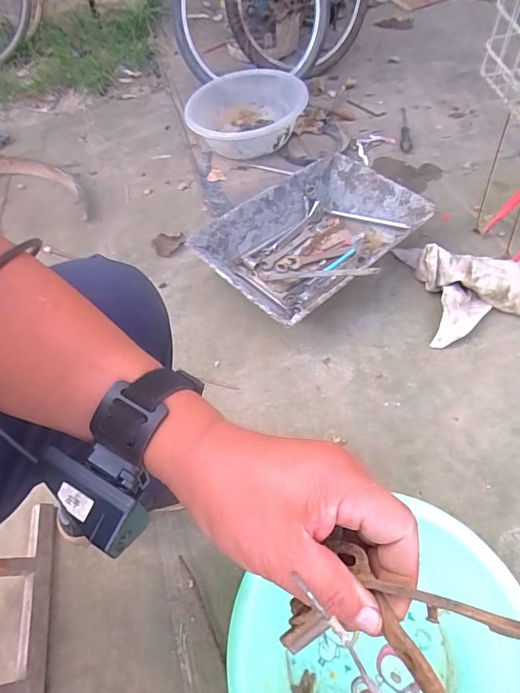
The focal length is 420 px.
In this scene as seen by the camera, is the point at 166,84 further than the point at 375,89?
Yes

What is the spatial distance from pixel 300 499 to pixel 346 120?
4.087 feet

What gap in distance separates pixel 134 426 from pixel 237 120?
4.133 feet

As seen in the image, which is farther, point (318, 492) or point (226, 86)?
point (226, 86)

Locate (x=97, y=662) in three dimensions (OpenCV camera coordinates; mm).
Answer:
(-225, 437, 589)

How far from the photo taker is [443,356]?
811mm

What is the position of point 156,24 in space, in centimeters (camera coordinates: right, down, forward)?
(-42.0, -130.1, 169.1)

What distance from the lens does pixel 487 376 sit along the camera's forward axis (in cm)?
77.8

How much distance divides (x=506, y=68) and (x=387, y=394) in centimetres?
57.7

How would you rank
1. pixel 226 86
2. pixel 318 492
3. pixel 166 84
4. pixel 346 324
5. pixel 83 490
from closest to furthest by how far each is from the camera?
pixel 318 492
pixel 83 490
pixel 346 324
pixel 226 86
pixel 166 84

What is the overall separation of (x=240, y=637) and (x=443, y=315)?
0.650m

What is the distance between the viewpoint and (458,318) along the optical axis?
2.733 ft

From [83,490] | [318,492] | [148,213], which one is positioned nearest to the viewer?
[318,492]

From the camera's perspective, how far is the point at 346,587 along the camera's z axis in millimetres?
205

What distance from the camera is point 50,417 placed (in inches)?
10.40

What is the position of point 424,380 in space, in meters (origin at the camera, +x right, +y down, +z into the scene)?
(0.307, 0.063, 0.793)

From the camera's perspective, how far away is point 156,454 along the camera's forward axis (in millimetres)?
232

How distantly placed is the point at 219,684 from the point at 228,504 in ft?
1.695

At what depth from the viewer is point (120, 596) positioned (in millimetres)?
634

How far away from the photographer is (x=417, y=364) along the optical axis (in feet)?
2.680

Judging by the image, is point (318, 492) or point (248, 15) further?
point (248, 15)

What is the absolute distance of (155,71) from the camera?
158.5 cm

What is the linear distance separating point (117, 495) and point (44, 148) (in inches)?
55.83
